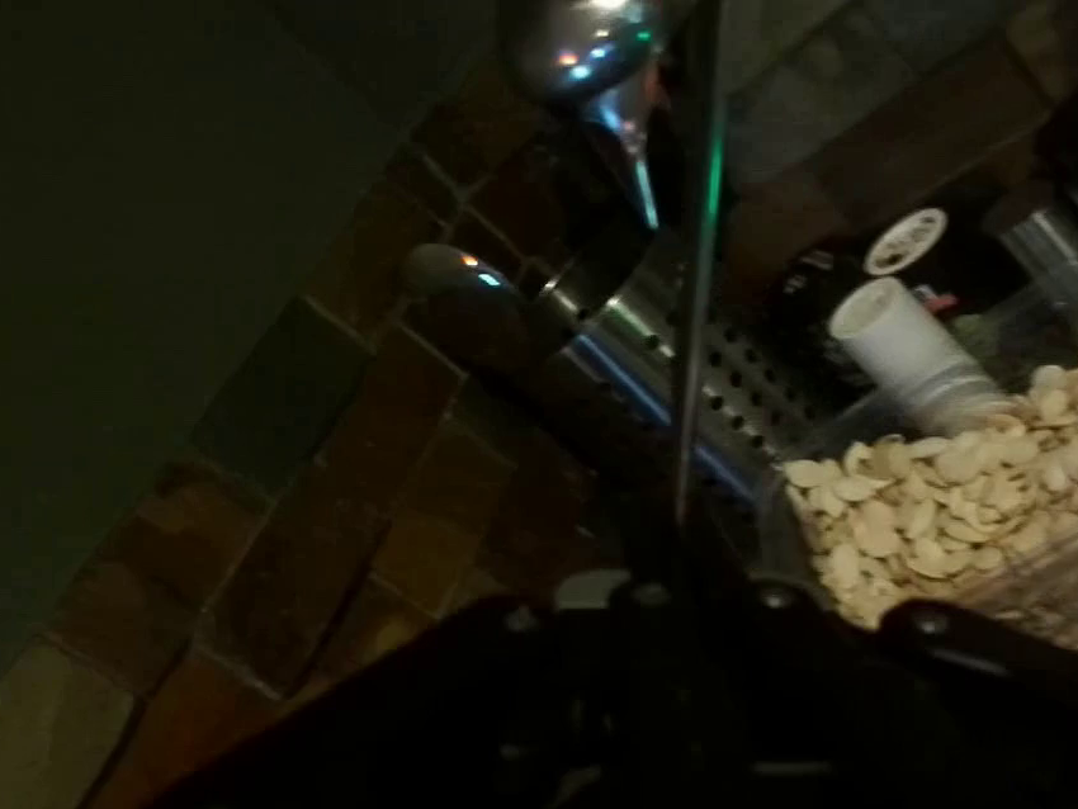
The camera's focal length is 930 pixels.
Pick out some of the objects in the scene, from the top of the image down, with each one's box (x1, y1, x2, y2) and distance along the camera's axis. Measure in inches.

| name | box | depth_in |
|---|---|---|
| metal utensil holder | [523, 231, 831, 512] | 17.1 |
| white cylindrical container | [828, 278, 1006, 432] | 16.7 |
| pumpkin seed | [1035, 388, 1070, 424] | 14.9 |
| pumpkin seed | [784, 460, 840, 488] | 16.9 |
| pumpkin seed | [900, 500, 937, 540] | 15.6 |
| pumpkin seed | [828, 543, 861, 590] | 15.8 |

